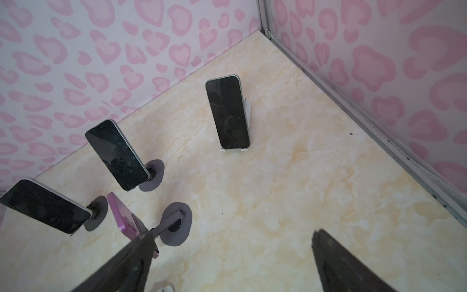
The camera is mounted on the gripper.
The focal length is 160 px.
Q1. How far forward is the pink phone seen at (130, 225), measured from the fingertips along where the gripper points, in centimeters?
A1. 10.1 centimeters

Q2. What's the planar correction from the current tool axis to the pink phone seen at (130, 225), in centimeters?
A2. 14.3 centimeters left and 11.2 centimeters down

